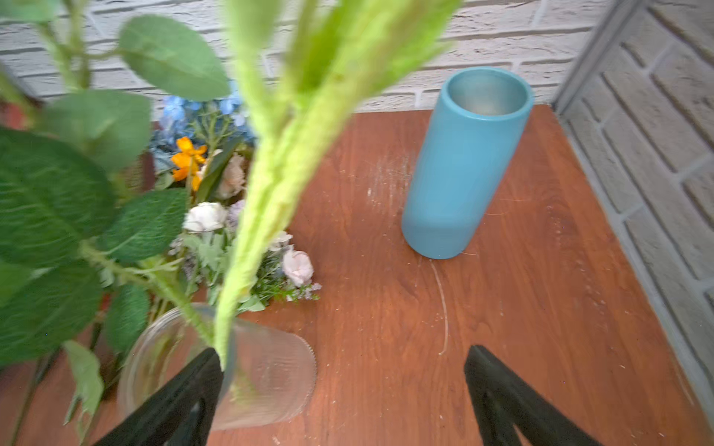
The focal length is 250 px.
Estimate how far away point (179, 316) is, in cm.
16.2
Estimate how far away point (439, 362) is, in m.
0.300
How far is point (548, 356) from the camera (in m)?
0.291
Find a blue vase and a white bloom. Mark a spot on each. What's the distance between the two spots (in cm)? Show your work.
Blue vase: pixel (484, 104), depth ~ 23.9 cm
White bloom: pixel (204, 219), depth ~ 31.8 cm
Offset across the image ~ 32.7 cm
Depth offset = 31.8 - 23.9 = 7.9 cm
Distance = sqrt(offset across the image**2 + depth offset**2) = sqrt(32.7**2 + 7.9**2) = 33.6 cm
